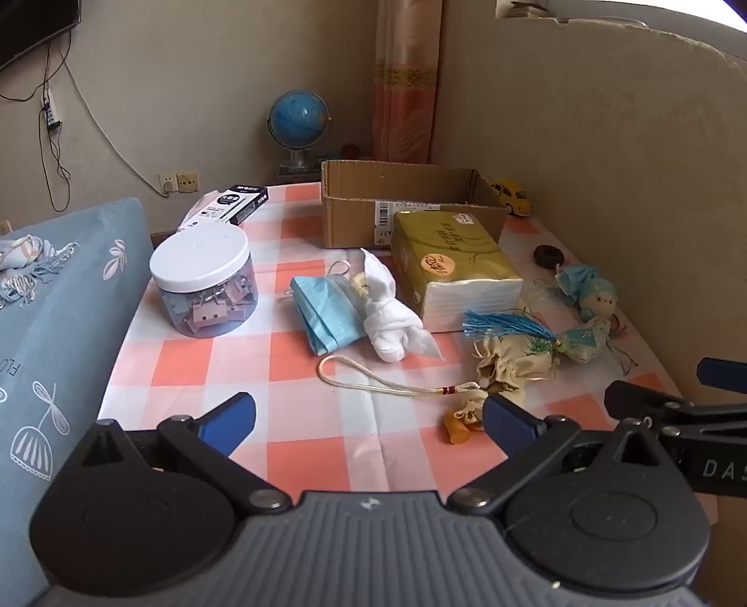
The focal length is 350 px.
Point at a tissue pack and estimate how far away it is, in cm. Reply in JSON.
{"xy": [452, 268], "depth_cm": 29.2}
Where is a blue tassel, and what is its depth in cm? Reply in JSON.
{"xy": [478, 325], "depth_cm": 29.0}
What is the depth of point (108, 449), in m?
0.070
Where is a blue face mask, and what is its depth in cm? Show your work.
Pixel: (330, 308)
Edges: (302, 318), (361, 297)
Apparent span = √((361 - 302)² + (318 - 297)²) = 63 px
Physical span ≈ 5.4 cm
Distance = focal length × physical span / apparent span = 350 × 5.4 / 63 = 30.0 cm
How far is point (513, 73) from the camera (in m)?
0.501
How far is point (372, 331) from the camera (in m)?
0.276
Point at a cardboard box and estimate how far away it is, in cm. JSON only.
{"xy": [348, 214], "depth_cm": 37.8}
